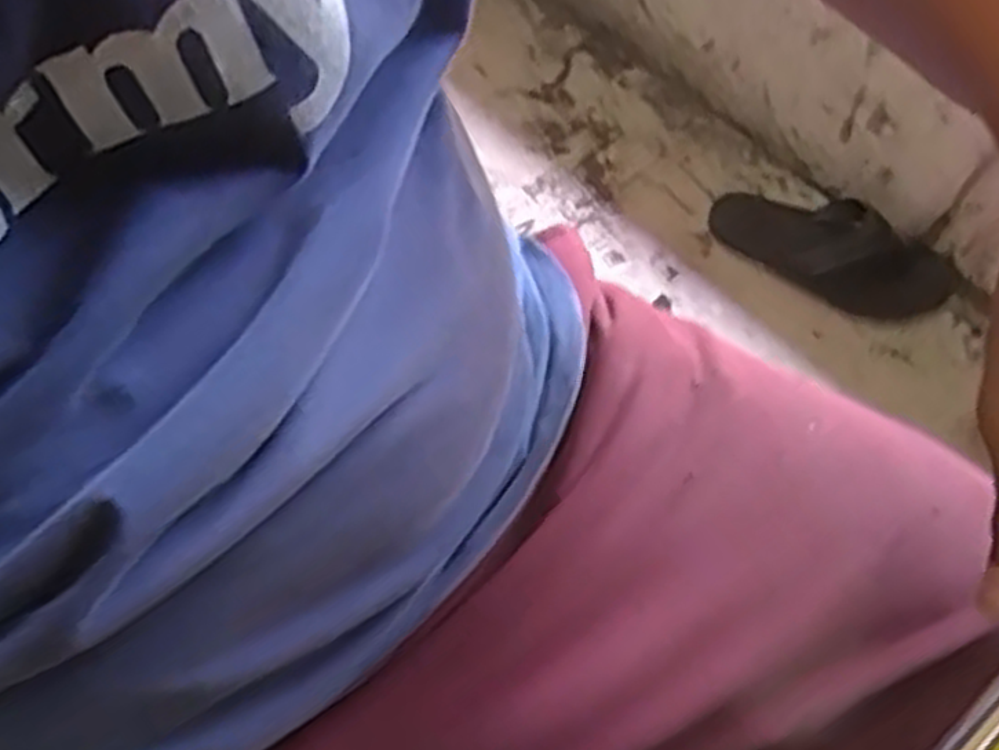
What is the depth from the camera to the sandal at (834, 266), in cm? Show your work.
Edge pixels: (725, 194), (935, 312)
Actual size parallel to the image plane: about 29.1 cm
Size in pixels = sqrt((935 - 725)^2 + (312 - 194)^2) = 241 px
Focal length: about 1000 px
Distance = focal length * actual size / size in pixels = 1000 * 29.1 / 241 = 120.7 cm
